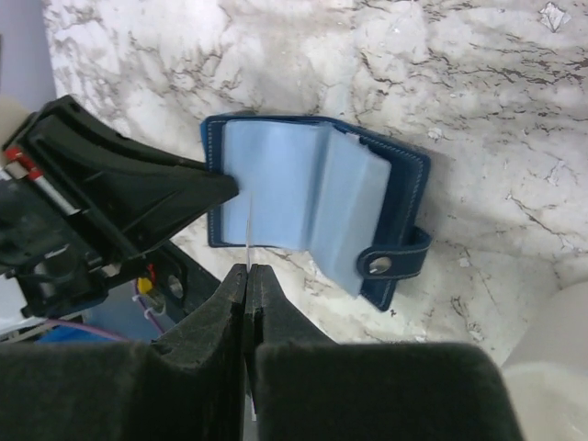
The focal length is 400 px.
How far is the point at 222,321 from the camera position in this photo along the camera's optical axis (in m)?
0.088

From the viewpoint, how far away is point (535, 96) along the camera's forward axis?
0.182 m

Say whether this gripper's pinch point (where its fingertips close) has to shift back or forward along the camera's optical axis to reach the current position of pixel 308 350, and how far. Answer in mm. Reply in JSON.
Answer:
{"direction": "back", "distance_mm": 115}

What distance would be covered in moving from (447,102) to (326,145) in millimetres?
75

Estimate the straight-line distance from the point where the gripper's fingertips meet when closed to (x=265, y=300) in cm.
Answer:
4.6

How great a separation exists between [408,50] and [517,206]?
3.82 inches

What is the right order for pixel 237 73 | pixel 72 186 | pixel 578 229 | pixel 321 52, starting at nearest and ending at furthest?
1. pixel 578 229
2. pixel 72 186
3. pixel 321 52
4. pixel 237 73

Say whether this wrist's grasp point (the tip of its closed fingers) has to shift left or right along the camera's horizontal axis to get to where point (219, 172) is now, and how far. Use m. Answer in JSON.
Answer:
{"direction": "left", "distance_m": 0.035}

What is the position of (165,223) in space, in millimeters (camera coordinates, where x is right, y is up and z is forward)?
(-86, -2, 261)

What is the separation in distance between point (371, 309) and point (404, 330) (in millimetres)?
27

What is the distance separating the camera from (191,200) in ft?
0.852

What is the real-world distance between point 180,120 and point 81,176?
16.7 centimetres

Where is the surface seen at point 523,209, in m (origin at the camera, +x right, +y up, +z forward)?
(0.111, 0.006, 0.200)

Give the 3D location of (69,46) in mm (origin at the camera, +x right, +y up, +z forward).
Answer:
(-294, 228, 501)

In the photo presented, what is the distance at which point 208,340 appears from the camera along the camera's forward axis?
77mm

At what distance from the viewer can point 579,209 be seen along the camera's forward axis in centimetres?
18.4

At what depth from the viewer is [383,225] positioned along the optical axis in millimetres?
239

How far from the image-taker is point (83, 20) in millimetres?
452

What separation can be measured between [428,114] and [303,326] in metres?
0.167

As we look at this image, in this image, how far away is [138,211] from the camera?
0.250 m

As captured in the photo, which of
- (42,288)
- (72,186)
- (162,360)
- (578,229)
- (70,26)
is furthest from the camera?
(70,26)

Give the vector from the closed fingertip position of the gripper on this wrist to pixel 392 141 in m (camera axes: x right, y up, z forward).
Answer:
(0.073, 0.065, 0.086)

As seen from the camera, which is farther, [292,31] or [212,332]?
[292,31]

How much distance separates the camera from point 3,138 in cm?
20.9

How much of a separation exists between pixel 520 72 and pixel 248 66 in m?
0.182

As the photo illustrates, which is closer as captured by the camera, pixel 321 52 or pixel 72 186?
pixel 72 186
